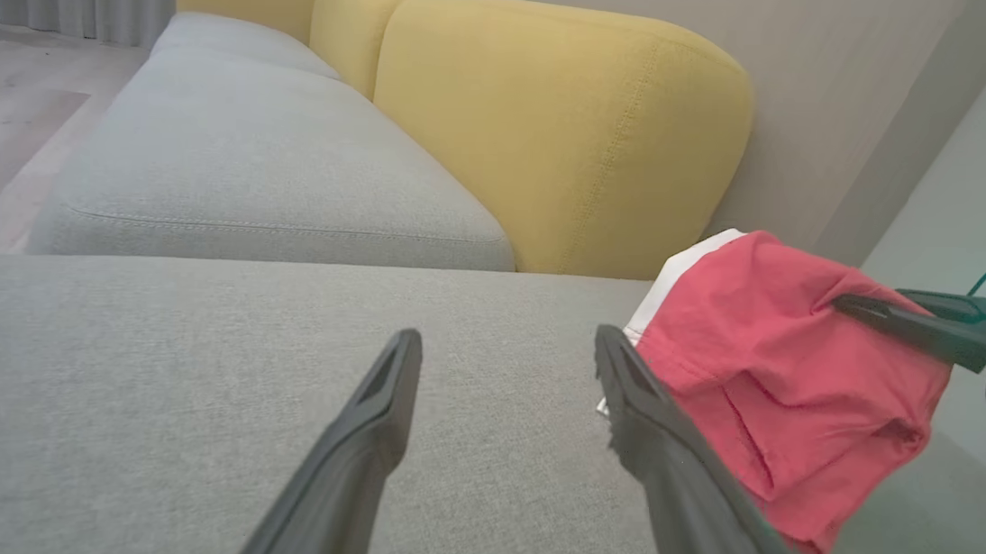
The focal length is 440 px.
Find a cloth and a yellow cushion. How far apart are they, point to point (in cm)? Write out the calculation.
Cloth: pixel (807, 395), depth ≈ 24.8 cm
Yellow cushion: pixel (574, 106), depth ≈ 62.7 cm
Gap across the image ≈ 34.2 cm
Depth gap = 62.7 − 24.8 = 37.9 cm
Straight-line distance = √(gap across the image² + depth gap²) = √(34.2² + 37.9²) = 51.0 cm
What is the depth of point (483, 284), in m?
0.415
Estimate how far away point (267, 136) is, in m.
0.618
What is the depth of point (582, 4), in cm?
106.3
